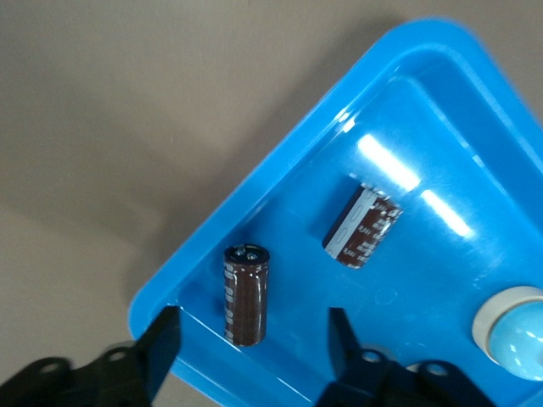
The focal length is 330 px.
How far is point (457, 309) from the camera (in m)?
0.246
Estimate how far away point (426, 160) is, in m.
0.209
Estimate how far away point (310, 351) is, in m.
0.255
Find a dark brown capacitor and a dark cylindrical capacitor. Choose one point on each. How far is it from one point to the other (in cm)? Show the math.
Dark brown capacitor: at (368, 216), depth ≈ 18.9 cm
Dark cylindrical capacitor: at (246, 260), depth ≈ 20.3 cm
Gap in the image plane ≈ 7.7 cm
Depth gap = 20.3 - 18.9 = 1.4 cm
Straight-line distance = sqrt(gap in the image plane^2 + depth gap^2) = sqrt(7.7^2 + 1.4^2) = 7.8 cm
